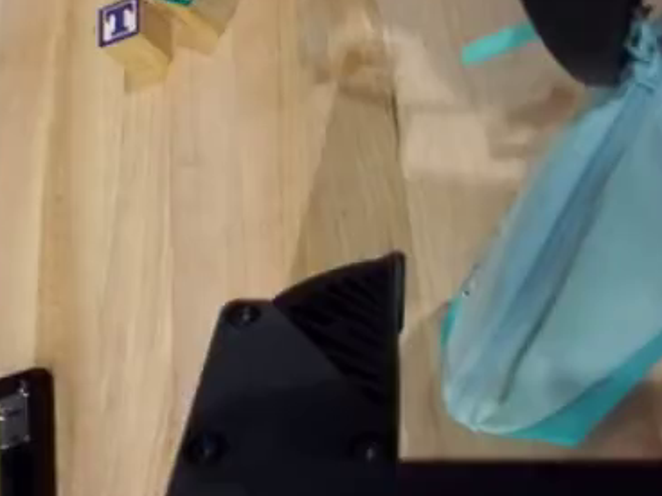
Operator: Check which of the surface at (385, 49) and the surface at (119, 99) is farther from the camera.
Robot: the surface at (119, 99)
Operator: Of the two, the surface at (517, 78) and the surface at (65, 439), which one is farther back?
Robot: the surface at (65, 439)
Operator: Work out how far the surface at (169, 234) is from the camera's viewpoint. Spell it out.
Robot: thirty-eight centimetres
